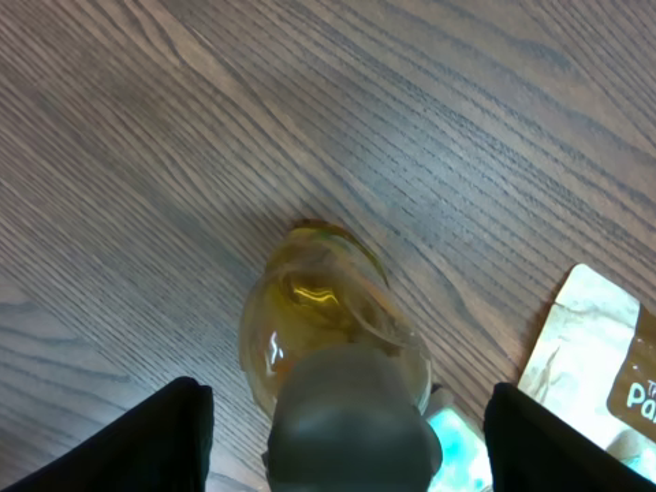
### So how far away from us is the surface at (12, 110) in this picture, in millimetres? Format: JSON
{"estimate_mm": 224}

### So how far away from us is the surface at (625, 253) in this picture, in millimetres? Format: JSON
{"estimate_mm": 238}

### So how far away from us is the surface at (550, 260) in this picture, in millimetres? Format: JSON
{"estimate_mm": 238}

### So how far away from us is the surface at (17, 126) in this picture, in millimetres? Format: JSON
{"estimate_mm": 226}

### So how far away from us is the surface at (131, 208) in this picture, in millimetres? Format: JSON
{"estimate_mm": 232}

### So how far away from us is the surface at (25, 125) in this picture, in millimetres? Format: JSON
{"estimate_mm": 226}

